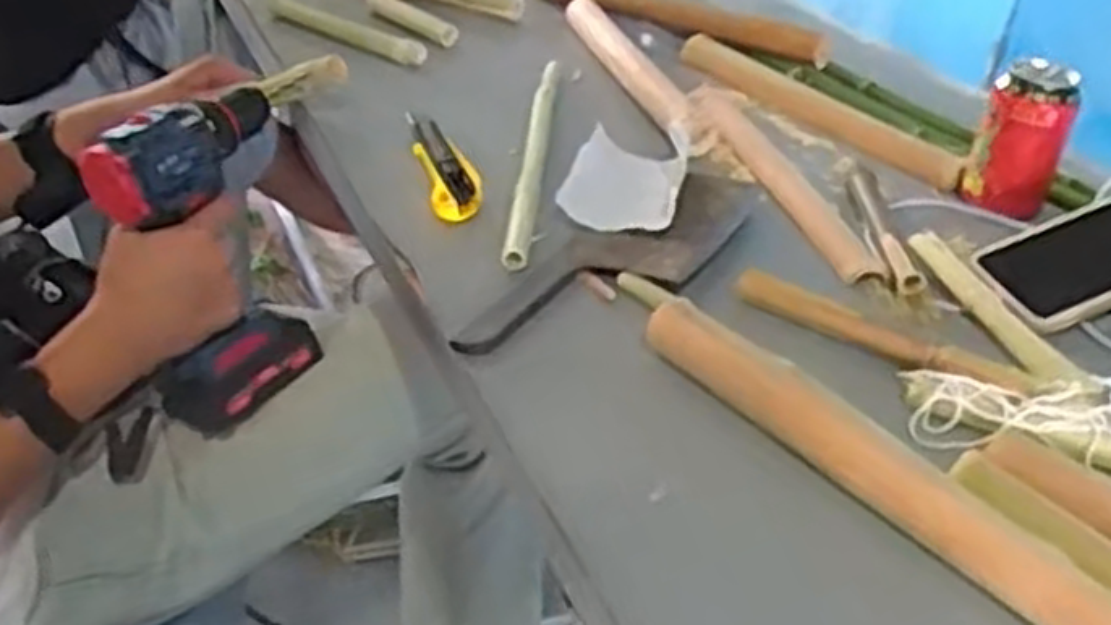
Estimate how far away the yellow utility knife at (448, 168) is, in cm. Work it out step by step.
Edge pixels: (423, 115), (460, 223)
Physical size parallel to the image plane ≈ 8.5 cm
Size in pixels = √((460 − 423)² + (223 − 115)²) = 114 px
Focal length ≈ 1190 px
Distance from the camera = focal length × physical size ÷ size in pixels = 1190 × 8.5 ÷ 114 = 88.7 cm
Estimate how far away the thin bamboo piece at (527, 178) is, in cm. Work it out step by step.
Edge pixels: (555, 59), (512, 272)
Physical size parallel to the image plane ≈ 16.9 cm
Size in pixels = √((555 − 512)² + (272 − 59)²) = 217 px
Distance from the camera = focal length × physical size ÷ size in pixels = 1190 × 16.9 ÷ 217 = 92.7 cm
